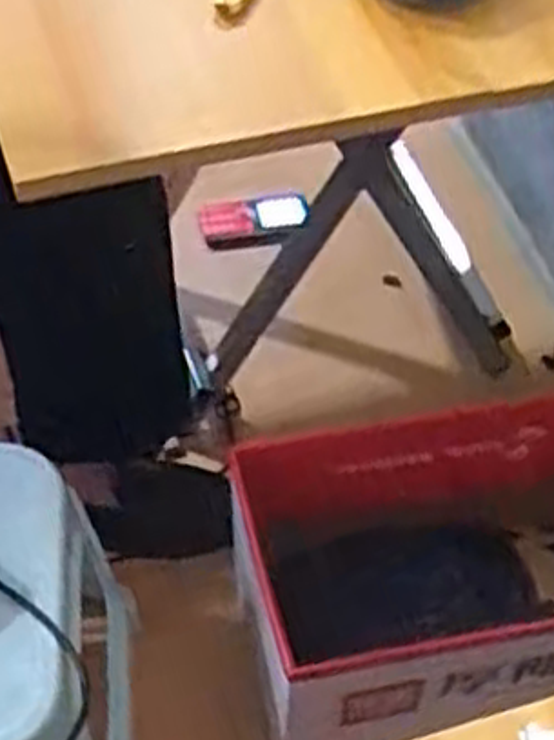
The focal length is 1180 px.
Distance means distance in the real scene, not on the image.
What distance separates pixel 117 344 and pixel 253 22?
31.5 centimetres

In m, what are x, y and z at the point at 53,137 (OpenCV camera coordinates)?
(-0.145, -0.149, 0.813)

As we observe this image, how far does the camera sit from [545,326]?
1.46 m

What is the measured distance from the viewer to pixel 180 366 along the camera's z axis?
41.29 inches

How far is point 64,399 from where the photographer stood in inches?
41.43

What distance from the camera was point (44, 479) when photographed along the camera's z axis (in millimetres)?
876

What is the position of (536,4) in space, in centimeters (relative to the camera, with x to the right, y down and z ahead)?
(17.7, -24.4, 83.7)

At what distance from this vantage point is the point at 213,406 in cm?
122.2

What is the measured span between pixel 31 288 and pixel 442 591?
48.7 centimetres

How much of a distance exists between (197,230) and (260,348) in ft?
0.83

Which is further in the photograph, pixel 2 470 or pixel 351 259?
pixel 351 259

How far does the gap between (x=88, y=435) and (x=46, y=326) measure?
10.6cm

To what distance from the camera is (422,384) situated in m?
1.25

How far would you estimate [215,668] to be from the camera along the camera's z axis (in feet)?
3.31

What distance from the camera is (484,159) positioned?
52.99 inches

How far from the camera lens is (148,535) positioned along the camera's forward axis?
1.10m

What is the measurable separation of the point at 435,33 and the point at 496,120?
52.6cm

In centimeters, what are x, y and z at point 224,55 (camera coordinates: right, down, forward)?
(-3.3, -19.9, 80.1)

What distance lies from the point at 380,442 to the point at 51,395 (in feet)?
0.96
